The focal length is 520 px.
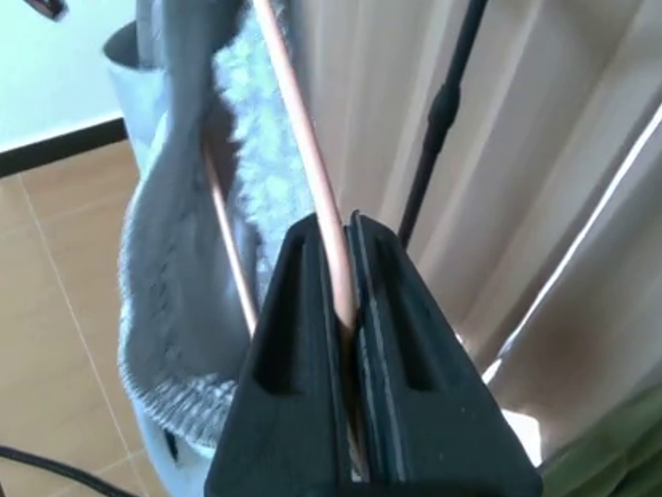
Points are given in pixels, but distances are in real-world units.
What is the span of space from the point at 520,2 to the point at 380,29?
0.29 metres

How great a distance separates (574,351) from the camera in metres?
0.99

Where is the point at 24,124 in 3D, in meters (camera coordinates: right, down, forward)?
(-1.054, -0.428, 1.747)

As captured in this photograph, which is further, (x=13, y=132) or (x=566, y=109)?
(x=13, y=132)

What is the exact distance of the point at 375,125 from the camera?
1.16m

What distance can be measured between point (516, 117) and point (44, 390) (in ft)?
3.96

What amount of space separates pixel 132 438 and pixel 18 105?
120.3 centimetres

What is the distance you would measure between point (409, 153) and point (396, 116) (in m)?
0.08

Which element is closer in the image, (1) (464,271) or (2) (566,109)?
(2) (566,109)

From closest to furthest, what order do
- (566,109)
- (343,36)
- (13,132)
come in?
(566,109)
(343,36)
(13,132)

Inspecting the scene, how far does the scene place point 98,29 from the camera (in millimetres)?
1677

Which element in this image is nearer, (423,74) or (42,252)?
(423,74)

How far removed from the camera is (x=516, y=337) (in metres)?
1.10

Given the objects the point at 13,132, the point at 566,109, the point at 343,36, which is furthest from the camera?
the point at 13,132

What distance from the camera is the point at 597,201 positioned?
2.697ft

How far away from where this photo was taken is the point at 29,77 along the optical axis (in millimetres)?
1658

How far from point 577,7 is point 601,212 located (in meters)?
0.30

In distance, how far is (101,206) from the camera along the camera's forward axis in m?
1.63

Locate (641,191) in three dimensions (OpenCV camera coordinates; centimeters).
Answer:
(43.5, -7.9, 76.1)

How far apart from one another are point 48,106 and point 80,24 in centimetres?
30.8

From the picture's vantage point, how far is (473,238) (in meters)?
1.07

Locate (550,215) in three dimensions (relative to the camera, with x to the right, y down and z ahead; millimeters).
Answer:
(360, -53, 886)

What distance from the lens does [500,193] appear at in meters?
0.96
